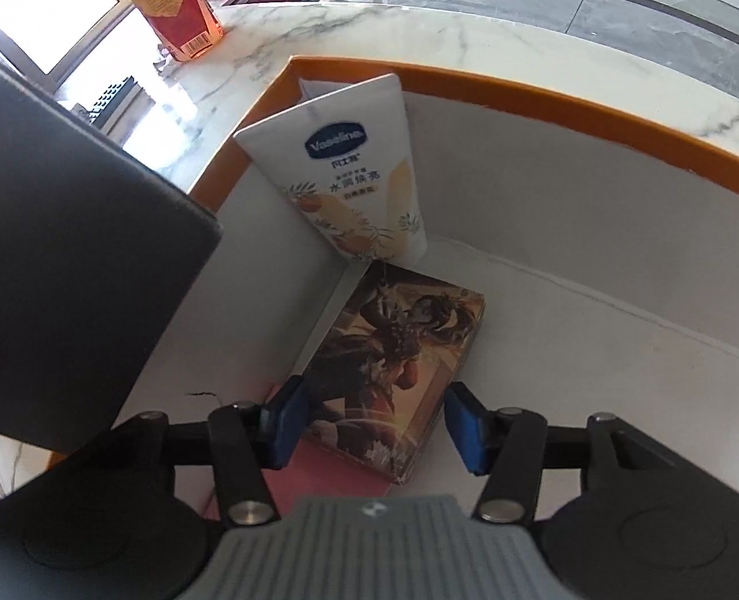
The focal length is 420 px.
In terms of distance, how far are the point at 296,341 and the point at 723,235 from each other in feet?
0.632

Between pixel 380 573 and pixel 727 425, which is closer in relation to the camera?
pixel 380 573

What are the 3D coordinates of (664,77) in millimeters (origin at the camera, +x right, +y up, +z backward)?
(217, 163, -228)

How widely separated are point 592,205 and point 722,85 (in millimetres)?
995

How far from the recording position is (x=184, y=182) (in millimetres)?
313

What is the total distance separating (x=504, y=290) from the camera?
20.5 centimetres

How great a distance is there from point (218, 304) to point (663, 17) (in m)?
1.271

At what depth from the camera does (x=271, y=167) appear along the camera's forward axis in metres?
0.149

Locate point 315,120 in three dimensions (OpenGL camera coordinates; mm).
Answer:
(-18, 60, -134)

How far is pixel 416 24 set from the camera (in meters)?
0.312

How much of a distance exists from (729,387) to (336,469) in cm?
19.4

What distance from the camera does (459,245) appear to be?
215 millimetres

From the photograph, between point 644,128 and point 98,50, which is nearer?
point 644,128

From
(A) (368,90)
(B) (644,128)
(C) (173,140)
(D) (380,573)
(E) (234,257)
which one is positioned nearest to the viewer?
(D) (380,573)

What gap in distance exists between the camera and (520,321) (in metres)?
0.197

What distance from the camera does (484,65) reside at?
271 millimetres

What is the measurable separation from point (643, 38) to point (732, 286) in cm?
103.6

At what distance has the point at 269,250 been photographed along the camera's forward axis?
0.568 feet

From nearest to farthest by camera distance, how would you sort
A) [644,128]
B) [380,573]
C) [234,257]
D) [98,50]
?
1. [380,573]
2. [644,128]
3. [234,257]
4. [98,50]

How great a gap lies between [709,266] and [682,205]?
1.36 inches

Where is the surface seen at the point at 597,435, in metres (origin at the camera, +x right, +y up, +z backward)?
(0.046, -0.028, -0.076)

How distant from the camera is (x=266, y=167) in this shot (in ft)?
0.487

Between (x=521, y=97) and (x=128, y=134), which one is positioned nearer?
(x=521, y=97)
